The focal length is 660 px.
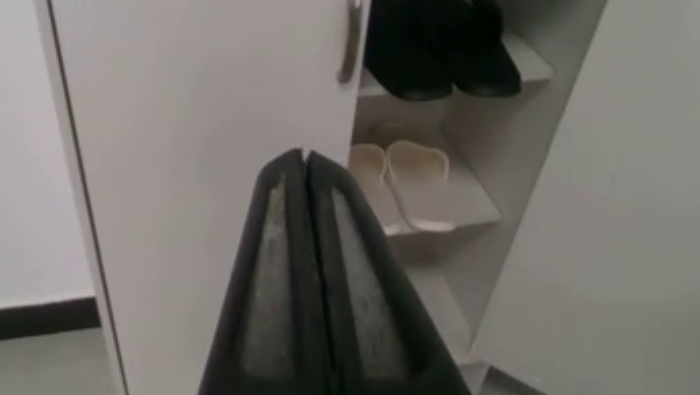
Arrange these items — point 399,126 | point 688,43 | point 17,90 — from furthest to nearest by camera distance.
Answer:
point 399,126 > point 17,90 > point 688,43

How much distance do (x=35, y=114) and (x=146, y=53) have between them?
350 millimetres

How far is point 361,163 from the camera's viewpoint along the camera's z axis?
2.558ft

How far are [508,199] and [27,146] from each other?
55.1cm

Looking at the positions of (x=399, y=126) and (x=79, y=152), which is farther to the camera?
(x=399, y=126)

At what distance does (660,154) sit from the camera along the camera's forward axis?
24.05 inches

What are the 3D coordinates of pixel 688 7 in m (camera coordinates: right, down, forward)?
(0.249, -0.142, 0.538)

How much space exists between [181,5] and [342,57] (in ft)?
0.421

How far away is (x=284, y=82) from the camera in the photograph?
49.0 cm

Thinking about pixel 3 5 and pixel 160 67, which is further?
pixel 3 5

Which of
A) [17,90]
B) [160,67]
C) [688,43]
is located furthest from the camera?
[17,90]

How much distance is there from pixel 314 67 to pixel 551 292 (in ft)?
1.313

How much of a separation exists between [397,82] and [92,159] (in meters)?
0.273

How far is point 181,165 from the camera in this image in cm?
50.7

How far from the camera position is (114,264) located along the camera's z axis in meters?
0.550

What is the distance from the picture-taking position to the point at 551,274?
0.732 metres

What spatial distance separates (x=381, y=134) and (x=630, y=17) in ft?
1.168

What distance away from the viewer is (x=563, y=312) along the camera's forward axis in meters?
0.754

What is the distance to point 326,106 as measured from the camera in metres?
0.520

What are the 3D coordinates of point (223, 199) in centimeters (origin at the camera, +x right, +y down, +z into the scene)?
(-10.6, 0.1, 54.5)

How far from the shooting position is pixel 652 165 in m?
0.620

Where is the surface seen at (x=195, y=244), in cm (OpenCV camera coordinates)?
(-13.6, 4.0, 56.8)
